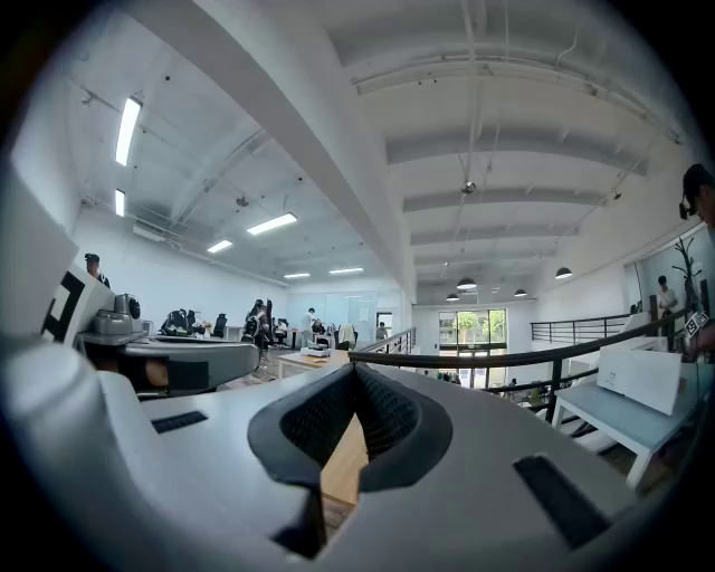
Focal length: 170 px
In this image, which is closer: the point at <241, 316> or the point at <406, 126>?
The point at <406, 126>.
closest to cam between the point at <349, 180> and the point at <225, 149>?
The point at <349, 180>.
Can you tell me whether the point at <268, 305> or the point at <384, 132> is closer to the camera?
The point at <384, 132>.
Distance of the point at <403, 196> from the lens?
3.21 m.
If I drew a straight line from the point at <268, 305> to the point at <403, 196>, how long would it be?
4.25 m.
